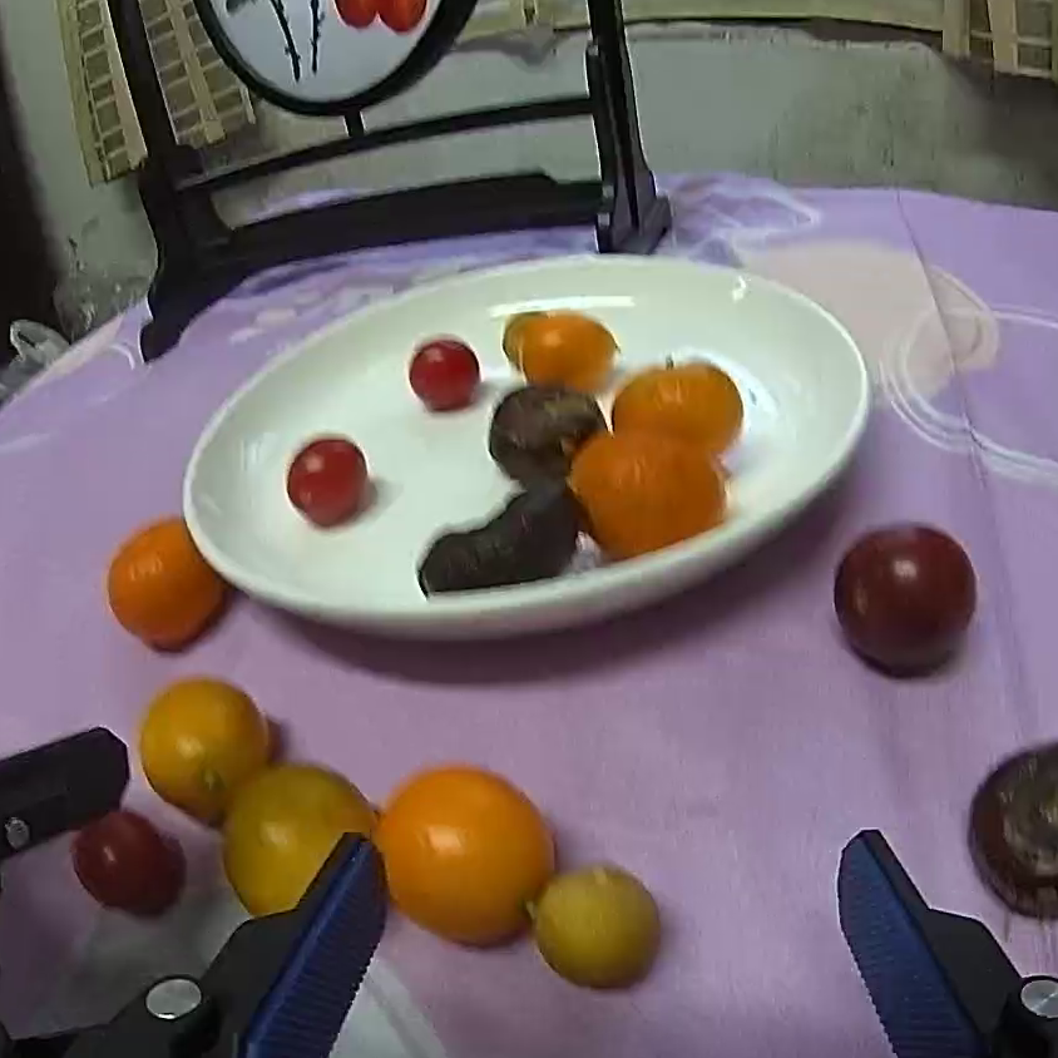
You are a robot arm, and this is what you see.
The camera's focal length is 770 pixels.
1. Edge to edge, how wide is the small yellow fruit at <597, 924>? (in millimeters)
26mm.
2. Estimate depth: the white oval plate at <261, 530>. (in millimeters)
258mm.
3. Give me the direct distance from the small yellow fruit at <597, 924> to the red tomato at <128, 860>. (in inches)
4.8in.
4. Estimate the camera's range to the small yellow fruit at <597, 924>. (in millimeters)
141mm.
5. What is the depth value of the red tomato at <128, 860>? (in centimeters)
16.2cm.
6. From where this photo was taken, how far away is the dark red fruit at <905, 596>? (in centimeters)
18.4cm.
